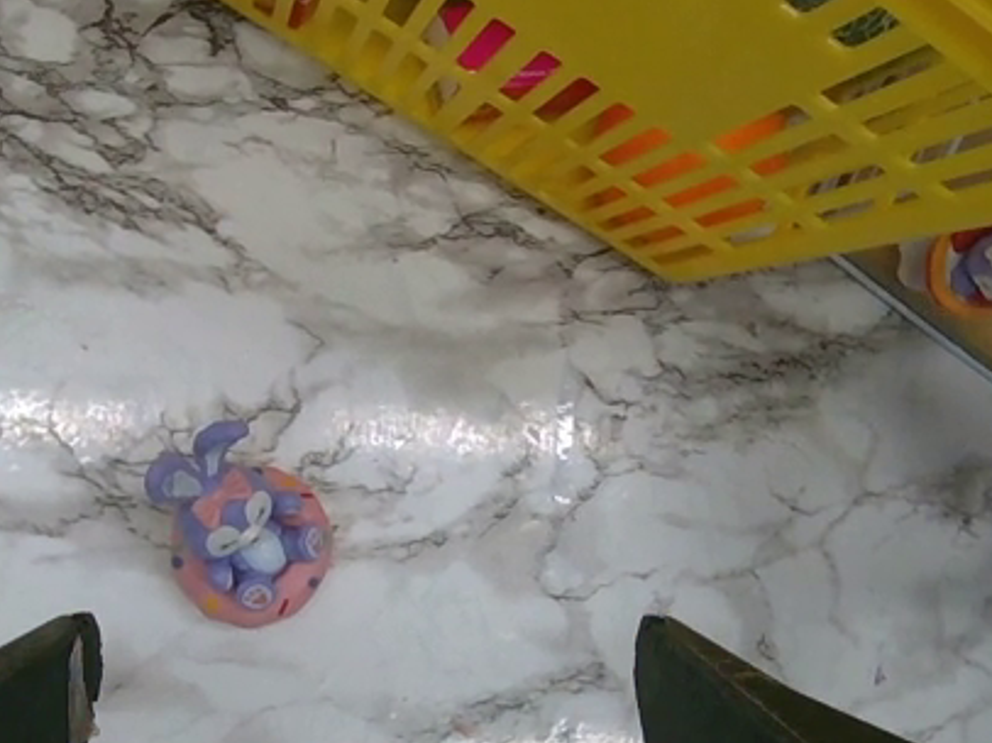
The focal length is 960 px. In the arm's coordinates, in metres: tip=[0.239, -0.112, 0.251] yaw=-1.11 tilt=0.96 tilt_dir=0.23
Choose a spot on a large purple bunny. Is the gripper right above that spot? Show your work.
Large purple bunny: pixel (243, 536)
Spot straight below the gripper: (210, 594)
Error right in the image ≈ 0.009 m
Error up in the image ≈ 0.021 m
Image right, in the arm's axes = (cos(yaw), sin(yaw)) = (cos(-1.11), sin(-1.11)) = (0.445, -0.896)
Image up, in the arm's axes = (-sin(yaw), cos(yaw)) = (0.896, 0.445)
Move = error right × image right + error up × image up = 0.009 × (0.445, -0.896) + 0.021 × (0.896, 0.445) = (0.023, 0.001) m
Target = tip + move = (0.239, -0.112) + (0.023, 0.001) = (0.262, -0.111) m
Distance to move = √(0.023² + 0.001²) = 0.023 m
Lined up (within 0.02 m)? 0.023 ≥ 0.02, so no
